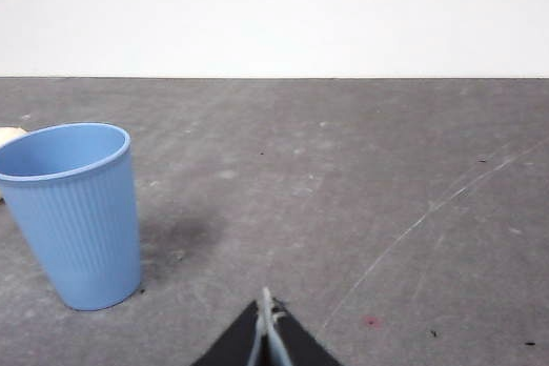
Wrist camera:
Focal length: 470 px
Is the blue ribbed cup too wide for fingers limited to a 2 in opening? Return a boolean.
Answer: True
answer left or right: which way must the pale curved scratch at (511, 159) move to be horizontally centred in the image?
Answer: left
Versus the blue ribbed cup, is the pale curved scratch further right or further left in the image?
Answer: right
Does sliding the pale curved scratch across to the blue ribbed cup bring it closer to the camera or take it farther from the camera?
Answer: closer
